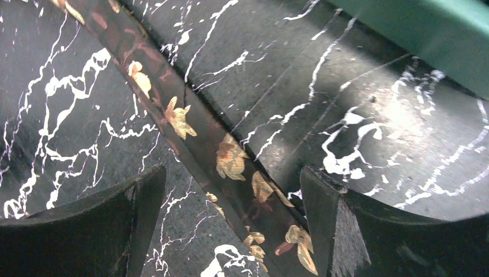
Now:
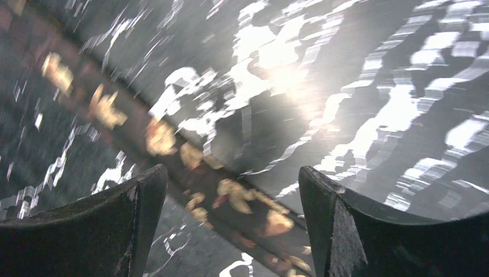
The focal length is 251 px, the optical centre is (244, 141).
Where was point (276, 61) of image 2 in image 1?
hidden
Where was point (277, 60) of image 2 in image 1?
hidden
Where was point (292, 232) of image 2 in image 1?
out of view
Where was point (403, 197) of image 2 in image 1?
out of view
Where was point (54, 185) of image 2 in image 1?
out of view
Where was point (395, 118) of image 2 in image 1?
out of view
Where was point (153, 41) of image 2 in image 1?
[203, 220]
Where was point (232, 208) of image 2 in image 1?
out of view
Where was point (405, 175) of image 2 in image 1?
out of view
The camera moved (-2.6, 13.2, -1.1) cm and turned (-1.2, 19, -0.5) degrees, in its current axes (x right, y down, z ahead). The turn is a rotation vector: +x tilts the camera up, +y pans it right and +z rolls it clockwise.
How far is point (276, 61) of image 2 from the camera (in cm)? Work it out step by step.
Match in image 1: hidden, so can't triangulate
Estimated depth ≈ 18.8 cm
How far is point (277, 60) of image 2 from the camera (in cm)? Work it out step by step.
Match in image 1: hidden, so can't triangulate
Estimated depth ≈ 18.8 cm
